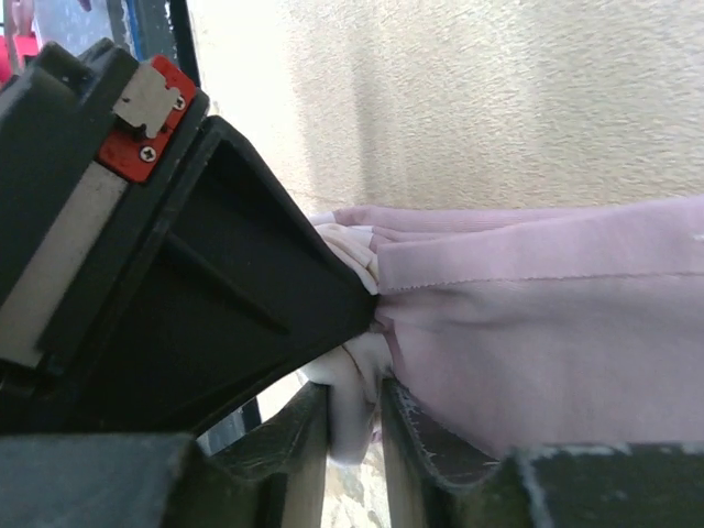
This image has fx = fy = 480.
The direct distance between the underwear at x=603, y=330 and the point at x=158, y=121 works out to 8.6 cm.
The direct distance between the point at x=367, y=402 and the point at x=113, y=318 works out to 8.4 cm.
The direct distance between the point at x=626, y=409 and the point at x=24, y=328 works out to 10.1 cm.
